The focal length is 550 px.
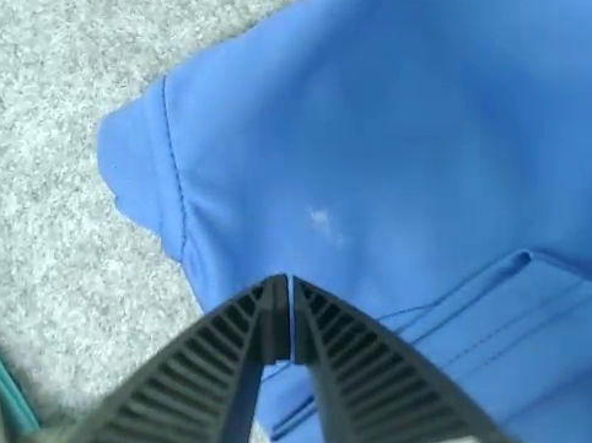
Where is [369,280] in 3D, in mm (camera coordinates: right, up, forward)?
(23, -19, 177)

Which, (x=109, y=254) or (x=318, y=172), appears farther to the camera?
(x=109, y=254)

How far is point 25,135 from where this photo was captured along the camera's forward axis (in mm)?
217

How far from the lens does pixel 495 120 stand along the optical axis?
0.576 feet

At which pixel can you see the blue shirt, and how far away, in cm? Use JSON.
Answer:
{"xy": [483, 124], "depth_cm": 17.6}

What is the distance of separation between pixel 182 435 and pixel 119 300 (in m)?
0.137

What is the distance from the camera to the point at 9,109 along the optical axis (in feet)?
0.713

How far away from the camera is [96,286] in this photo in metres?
0.214

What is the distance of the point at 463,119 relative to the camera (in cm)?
17.7

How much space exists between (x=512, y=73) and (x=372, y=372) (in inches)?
4.80

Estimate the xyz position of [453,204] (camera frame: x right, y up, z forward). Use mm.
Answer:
(52, 6, 179)

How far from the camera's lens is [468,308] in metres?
0.173

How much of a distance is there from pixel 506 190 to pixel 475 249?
0.070 feet

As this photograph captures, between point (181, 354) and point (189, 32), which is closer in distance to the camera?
point (181, 354)

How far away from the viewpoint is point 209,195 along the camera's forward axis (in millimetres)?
173

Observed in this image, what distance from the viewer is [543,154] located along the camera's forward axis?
0.174 metres

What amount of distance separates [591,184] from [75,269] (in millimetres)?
184
